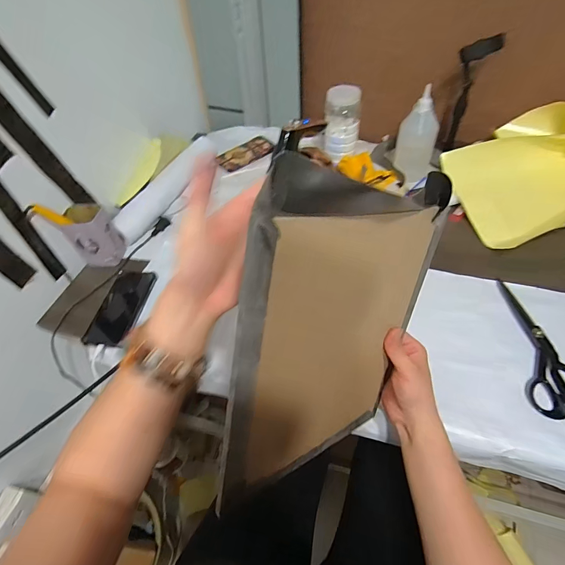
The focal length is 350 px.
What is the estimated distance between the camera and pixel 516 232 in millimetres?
679

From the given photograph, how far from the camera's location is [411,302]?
0.412 m

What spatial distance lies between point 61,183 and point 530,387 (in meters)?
0.857

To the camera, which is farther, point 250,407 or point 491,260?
point 491,260

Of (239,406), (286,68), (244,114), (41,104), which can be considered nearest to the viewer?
(239,406)

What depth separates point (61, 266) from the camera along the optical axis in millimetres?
698

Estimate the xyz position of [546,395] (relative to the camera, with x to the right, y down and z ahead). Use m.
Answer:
(0.362, 0.155, 0.482)

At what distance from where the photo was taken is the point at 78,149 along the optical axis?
26.78 inches

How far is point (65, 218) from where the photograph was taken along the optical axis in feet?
2.207

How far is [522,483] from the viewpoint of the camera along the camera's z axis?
1000 millimetres

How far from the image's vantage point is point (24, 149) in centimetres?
59.2

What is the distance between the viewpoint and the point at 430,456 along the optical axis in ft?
1.284

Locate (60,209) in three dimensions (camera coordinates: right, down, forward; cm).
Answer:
(-41.9, -13.8, 66.3)

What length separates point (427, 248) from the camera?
378 millimetres

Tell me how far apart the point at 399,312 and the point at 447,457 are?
0.169m

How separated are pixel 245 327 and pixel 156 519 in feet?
2.678

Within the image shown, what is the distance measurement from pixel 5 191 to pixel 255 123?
63.4 centimetres

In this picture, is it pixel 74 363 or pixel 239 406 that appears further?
pixel 74 363

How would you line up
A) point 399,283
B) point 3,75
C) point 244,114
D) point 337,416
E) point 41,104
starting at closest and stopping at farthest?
point 399,283 < point 337,416 < point 3,75 < point 41,104 < point 244,114

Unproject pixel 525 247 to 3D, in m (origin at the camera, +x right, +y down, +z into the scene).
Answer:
(0.460, -0.066, 0.663)

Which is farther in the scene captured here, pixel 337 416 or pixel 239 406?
pixel 337 416

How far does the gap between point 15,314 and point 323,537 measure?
0.643 metres

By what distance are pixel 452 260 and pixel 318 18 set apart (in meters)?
0.624
